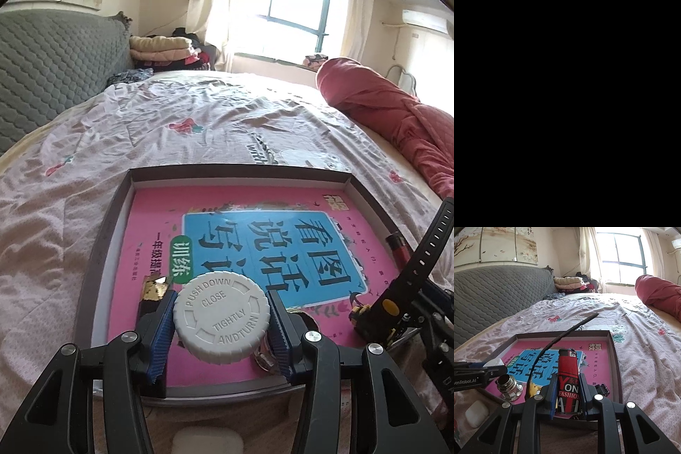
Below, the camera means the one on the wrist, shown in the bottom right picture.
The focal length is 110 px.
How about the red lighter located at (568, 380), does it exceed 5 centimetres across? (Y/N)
N

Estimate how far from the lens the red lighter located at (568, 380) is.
107 millimetres

